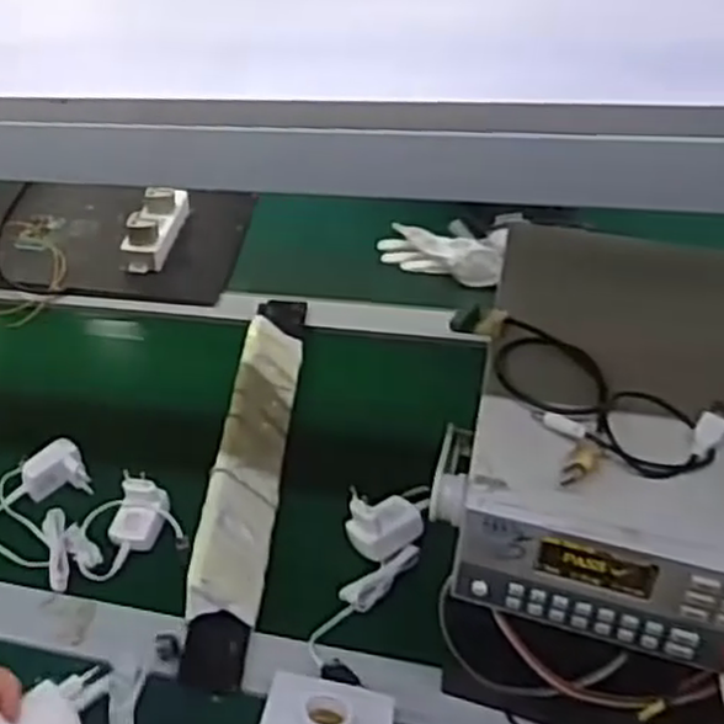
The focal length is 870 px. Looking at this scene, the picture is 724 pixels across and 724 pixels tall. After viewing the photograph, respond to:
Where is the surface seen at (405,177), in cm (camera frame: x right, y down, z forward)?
(5.5, -25.3, 120.2)

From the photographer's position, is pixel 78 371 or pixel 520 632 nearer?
pixel 520 632

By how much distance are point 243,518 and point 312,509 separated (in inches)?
3.20

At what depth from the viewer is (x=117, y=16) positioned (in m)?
0.779

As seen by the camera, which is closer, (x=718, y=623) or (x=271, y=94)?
(x=718, y=623)

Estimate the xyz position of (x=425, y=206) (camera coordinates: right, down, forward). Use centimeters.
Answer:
(8.1, -21.6, 121.6)

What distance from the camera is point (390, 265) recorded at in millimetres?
1142

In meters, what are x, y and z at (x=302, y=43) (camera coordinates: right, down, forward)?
(-0.053, -0.293, 0.777)

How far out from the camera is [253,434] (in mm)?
870

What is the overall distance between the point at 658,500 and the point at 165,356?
0.916 meters

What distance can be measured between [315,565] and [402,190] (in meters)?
0.588

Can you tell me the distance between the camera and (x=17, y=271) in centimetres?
107.2

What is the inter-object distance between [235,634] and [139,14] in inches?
22.13

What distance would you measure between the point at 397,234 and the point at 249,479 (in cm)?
46.9

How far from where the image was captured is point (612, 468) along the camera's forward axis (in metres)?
0.612

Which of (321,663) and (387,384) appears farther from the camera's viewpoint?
(387,384)

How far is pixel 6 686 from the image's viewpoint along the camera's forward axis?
54.4 cm

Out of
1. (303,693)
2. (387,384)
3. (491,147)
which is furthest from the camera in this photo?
(491,147)

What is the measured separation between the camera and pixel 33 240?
111.3 centimetres

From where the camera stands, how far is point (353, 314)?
3.440ft

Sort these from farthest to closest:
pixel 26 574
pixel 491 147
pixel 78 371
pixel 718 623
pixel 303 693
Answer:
pixel 78 371
pixel 491 147
pixel 26 574
pixel 303 693
pixel 718 623

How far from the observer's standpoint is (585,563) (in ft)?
1.965

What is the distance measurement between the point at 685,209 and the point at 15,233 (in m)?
0.813
